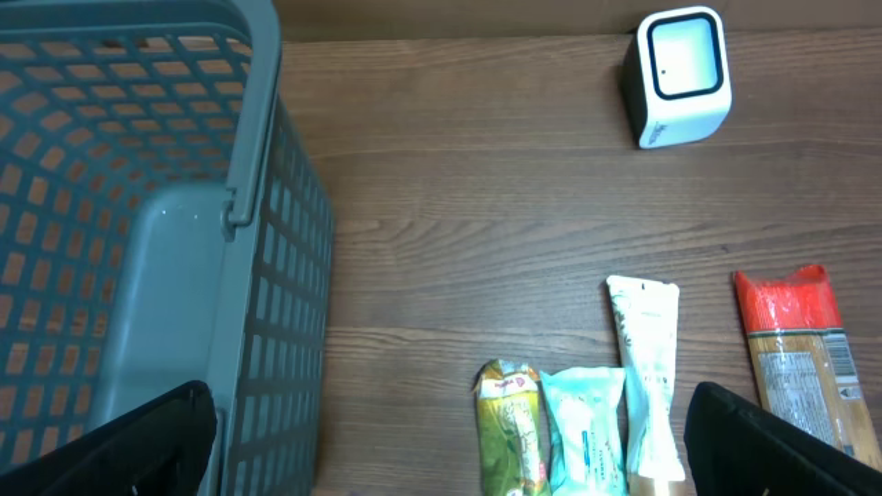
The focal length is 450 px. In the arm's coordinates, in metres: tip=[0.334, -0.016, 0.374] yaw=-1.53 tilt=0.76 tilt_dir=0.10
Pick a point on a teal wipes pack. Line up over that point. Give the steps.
Teal wipes pack: pixel (583, 390)
Going straight down, the gripper lands at: (459, 393)
Offset right in the image: about 0.119 m
Offset up in the image: about 0.004 m
Image right, in the arm's axes = (cos(yaw), sin(yaw)) = (cos(-1.53), sin(-1.53)) = (0.041, -0.999)
Image up, in the arm's axes = (-sin(yaw), cos(yaw)) = (0.999, 0.041)
Move = offset right * image right + offset up * image up = 0.119 * (0.041, -0.999) + 0.004 * (0.999, 0.041) = (0.009, -0.119) m
Target = tip + move = (0.334, -0.016) + (0.009, -0.119) = (0.343, -0.135) m
Distance to move = sqrt(0.009^2 + (-0.119)^2) = 0.119 m
Lined up to begin with (within 0.02 m)? 0.119 >= 0.02, so no
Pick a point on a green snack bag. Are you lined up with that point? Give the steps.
Green snack bag: pixel (506, 387)
Going straight down, the gripper lands at: (459, 393)
Offset right in the image: about 0.044 m
Offset up in the image: about 0.006 m
Image right, in the arm's axes = (cos(yaw), sin(yaw)) = (cos(-1.53), sin(-1.53)) = (0.041, -0.999)
Image up, in the arm's axes = (-sin(yaw), cos(yaw)) = (0.999, 0.041)
Move = offset right * image right + offset up * image up = 0.044 * (0.041, -0.999) + 0.006 * (0.999, 0.041) = (0.008, -0.044) m
Target = tip + move = (0.334, -0.016) + (0.008, -0.044) = (0.342, -0.060) m
Distance to move = sqrt(0.008^2 + (-0.044)^2) = 0.045 m
Lined up (within 0.02 m)? 0.045 >= 0.02, so no
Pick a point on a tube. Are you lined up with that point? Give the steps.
Tube: pixel (644, 298)
Going straight down, the gripper lands at: (459, 393)
Offset right in the image: about 0.187 m
Offset up in the image: about 0.094 m
Image right, in the arm's axes = (cos(yaw), sin(yaw)) = (cos(-1.53), sin(-1.53)) = (0.041, -0.999)
Image up, in the arm's axes = (-sin(yaw), cos(yaw)) = (0.999, 0.041)
Move = offset right * image right + offset up * image up = 0.187 * (0.041, -0.999) + 0.094 * (0.999, 0.041) = (0.102, -0.183) m
Target = tip + move = (0.334, -0.016) + (0.102, -0.183) = (0.436, -0.199) m
Distance to move = sqrt(0.102^2 + (-0.183)^2) = 0.210 m
Lined up (within 0.02 m)? 0.210 >= 0.02, so no
